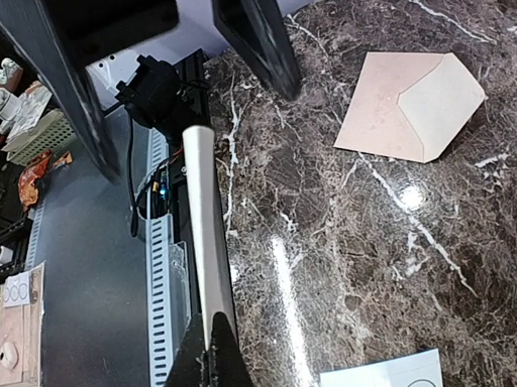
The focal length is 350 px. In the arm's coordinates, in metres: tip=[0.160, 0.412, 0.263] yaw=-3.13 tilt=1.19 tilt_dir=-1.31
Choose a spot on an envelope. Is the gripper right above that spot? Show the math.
Envelope: at (415, 99)
Going straight down, the gripper lands at: (356, 352)
Error right in the image ≈ 0.135 m
Error up in the image ≈ 0.253 m
Image right, in the arm's axes = (cos(yaw), sin(yaw)) = (cos(-3.13), sin(-3.13)) = (-1.000, -0.012)
Image up, in the arm's axes = (-sin(yaw), cos(yaw)) = (0.012, -1.000)
Move = error right × image right + error up × image up = 0.135 × (-1.000, -0.012) + 0.253 × (0.012, -1.000) = (-0.132, -0.255) m
New position = tip + move = (0.160, 0.412) + (-0.132, -0.255) = (0.028, 0.157) m
Length of the move = √((-0.132)² + (-0.255)²) = 0.287 m
Lined up (within 0.02 m)? 0.287 ≥ 0.02, so no
